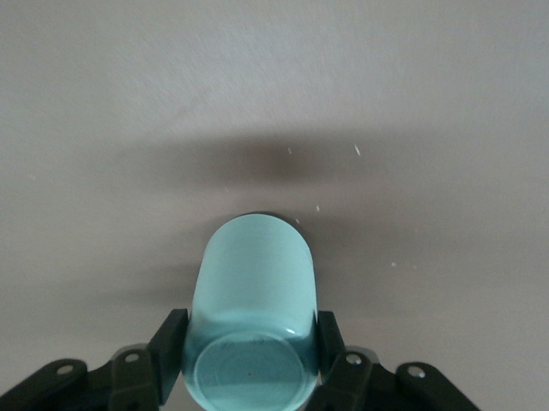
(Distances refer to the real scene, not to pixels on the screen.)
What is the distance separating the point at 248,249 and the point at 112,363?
83 millimetres

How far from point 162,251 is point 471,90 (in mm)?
208

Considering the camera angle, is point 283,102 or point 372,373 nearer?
point 372,373

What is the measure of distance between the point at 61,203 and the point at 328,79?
177 mm

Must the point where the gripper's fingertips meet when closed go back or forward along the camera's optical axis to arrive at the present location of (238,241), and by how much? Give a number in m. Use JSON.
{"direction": "forward", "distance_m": 0.023}

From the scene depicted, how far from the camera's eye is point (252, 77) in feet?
0.603

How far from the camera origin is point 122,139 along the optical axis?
0.632 ft

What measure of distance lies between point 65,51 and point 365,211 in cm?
19.4

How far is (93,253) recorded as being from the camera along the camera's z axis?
213 millimetres

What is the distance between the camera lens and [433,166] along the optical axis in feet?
0.652

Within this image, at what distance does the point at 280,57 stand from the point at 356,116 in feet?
0.176

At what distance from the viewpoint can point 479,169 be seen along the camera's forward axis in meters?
0.199

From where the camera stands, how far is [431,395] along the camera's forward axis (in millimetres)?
95

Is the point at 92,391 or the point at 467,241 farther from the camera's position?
the point at 467,241

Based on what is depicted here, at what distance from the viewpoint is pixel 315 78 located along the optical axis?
0.184 m

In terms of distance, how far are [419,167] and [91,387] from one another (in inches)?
7.53

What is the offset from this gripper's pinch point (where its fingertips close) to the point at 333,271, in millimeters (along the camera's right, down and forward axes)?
(48, -17, 54)

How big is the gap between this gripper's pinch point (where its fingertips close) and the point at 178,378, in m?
0.117

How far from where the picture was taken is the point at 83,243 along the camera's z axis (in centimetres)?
21.1

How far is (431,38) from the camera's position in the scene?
0.587 feet

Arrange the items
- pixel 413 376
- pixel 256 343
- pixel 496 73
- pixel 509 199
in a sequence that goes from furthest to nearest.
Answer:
pixel 509 199
pixel 496 73
pixel 256 343
pixel 413 376

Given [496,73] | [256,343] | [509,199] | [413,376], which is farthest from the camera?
[509,199]

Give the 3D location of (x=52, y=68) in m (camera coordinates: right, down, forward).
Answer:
(-0.124, -0.076, 0.182)

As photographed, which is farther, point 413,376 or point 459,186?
point 459,186

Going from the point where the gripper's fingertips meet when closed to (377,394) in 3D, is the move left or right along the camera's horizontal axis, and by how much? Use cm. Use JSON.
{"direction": "right", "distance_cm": 4.3}

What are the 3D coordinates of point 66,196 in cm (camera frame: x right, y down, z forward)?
(-12.9, -0.6, 20.2)

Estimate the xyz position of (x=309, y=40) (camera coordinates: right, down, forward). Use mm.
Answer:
(18, -90, 179)
